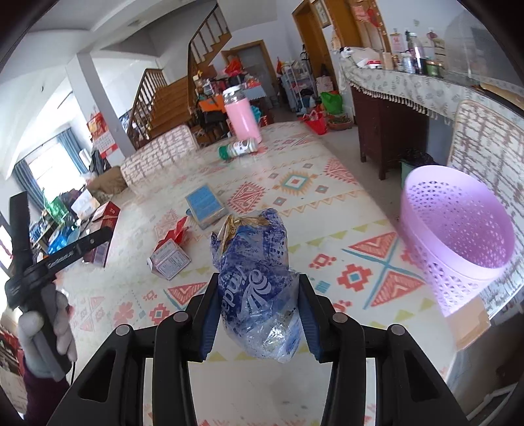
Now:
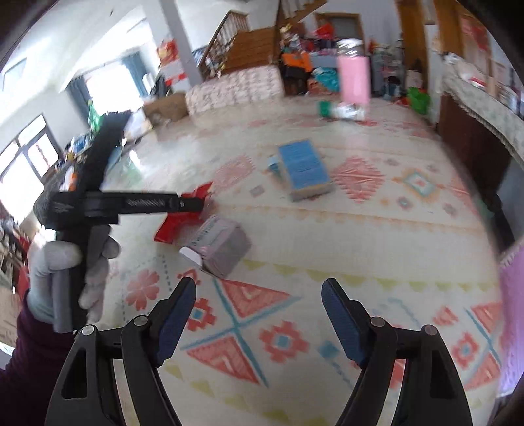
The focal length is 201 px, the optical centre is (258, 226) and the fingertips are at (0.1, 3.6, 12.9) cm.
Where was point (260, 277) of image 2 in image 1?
[189, 279]
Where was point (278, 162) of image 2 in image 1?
[189, 207]
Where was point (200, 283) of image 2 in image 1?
[157, 296]
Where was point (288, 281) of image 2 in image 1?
[205, 275]
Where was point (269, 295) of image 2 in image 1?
[195, 287]
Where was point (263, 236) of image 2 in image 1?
[190, 255]
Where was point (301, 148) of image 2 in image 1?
[202, 192]
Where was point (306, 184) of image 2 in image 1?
[206, 216]
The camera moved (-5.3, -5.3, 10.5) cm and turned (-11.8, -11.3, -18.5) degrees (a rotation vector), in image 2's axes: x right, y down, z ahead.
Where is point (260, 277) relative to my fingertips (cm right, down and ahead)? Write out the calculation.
In image 1: (189, 279)
Lens distortion: small
With the camera's turn undone = (189, 279) rotated by (11.8, 11.3, 18.5) degrees = (226, 219)
Disparity in y = 219 - 277 = -58 px
Pixels from centre = 219 - 226 = -7 px
Depth = (focal length · move down - pixels from centre · move ahead) / disparity = (201 · (-5.3) - (-7) · 10.5) / (-58) = (-1065.3 - (-73.5)) / (-58) = -991.8 / (-58) = 17.1 cm
Right of the camera = (x - centre x) · depth / focal length = (260 - 258) · 17.1 / 201 = 0.2 cm
Down from the camera = (y - centre y) · depth / focal length = (277 - 226) · 17.1 / 201 = 4.3 cm
From the fingertips = (right, down, depth) - fingertips = (0.2, 4.3, 17.1) - (0.1, 3.6, 12.9) = (0.1, 0.7, 4.2) cm
Between the fingers? no
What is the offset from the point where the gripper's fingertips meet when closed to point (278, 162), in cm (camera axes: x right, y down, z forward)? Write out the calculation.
In image 1: (189, 207)
Lens distortion: too large to triangulate
Depth ≈ 26.3 cm
Right of the camera ≈ 2.7 cm
Down from the camera ≈ -8.7 cm
From the fingertips = (right, down, depth) - fingertips = (2.7, -8.7, 26.3) - (0.1, 3.6, 12.9) = (2.6, -12.3, 13.4) cm
Between the fingers? no
